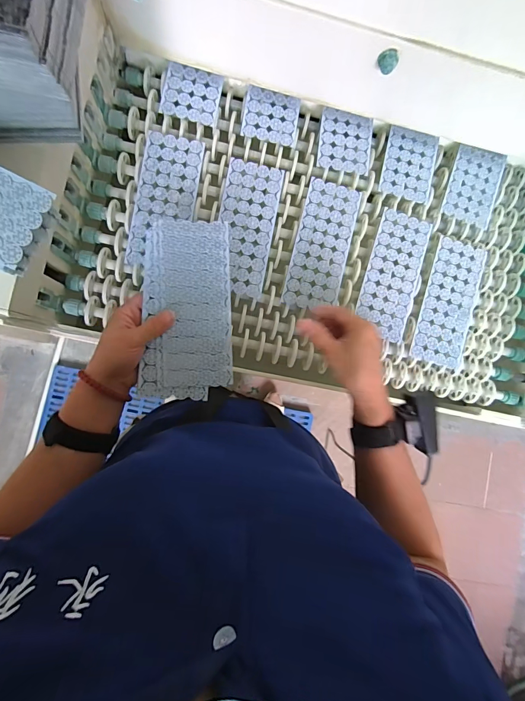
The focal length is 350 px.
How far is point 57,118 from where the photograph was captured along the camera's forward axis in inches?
14.32

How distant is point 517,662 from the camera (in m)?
1.551

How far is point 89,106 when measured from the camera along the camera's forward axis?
1.486 feet

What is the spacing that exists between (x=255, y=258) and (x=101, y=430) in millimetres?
303

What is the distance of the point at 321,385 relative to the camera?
1.734 ft

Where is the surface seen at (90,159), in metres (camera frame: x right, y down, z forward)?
(-0.241, -0.267, 0.492)

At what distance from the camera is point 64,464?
1.242 feet

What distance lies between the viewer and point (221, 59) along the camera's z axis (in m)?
0.512

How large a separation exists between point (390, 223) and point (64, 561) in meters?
0.549

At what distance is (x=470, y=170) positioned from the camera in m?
0.553

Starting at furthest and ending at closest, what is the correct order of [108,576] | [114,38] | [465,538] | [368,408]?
[465,538] → [114,38] → [368,408] → [108,576]

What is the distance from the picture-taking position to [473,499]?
1564mm

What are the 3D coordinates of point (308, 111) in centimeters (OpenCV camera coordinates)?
(7.1, -36.8, 54.1)

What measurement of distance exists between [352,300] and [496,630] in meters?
1.884

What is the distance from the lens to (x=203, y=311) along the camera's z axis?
1.362ft

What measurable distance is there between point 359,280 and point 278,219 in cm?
15.2

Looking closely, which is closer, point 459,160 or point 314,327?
point 314,327

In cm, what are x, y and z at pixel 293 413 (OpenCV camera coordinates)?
(13.1, 27.1, 150.5)

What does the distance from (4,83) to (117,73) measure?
0.899 ft

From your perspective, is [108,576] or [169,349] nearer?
[108,576]

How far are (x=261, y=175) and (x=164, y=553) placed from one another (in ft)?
1.599

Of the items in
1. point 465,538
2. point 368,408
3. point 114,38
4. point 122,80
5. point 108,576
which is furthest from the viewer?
point 465,538
